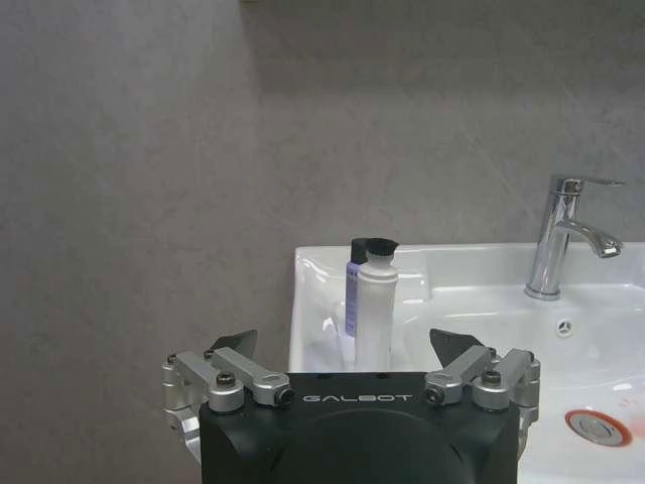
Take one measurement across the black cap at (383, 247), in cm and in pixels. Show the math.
True size ~ 2.7 cm
Edges: (366, 247), (396, 247)
Size in pixels = 396 - 366 = 30 px
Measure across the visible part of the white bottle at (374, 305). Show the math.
True size ~ 3.4 cm
Edges: (356, 304), (393, 306)
Size in pixels = sqrt((393 - 356)**2 + (306 - 304)**2) = 37 px
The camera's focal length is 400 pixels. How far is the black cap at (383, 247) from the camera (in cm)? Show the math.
Depth = focal length * true size / size in pixels = 400 * 2.7 / 30 = 36.0 cm
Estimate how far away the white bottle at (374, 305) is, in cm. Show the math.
Depth = focal length * true size / size in pixels = 400 * 3.4 / 37 = 36.8 cm
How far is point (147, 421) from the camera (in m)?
0.697
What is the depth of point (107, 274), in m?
0.622
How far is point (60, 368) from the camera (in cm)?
65.9
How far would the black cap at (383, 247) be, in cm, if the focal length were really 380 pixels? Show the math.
Depth = focal length * true size / size in pixels = 380 * 2.7 / 30 = 34.2 cm
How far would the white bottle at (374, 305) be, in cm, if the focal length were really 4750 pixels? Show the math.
Depth = focal length * true size / size in pixels = 4750 * 3.4 / 37 = 436.5 cm
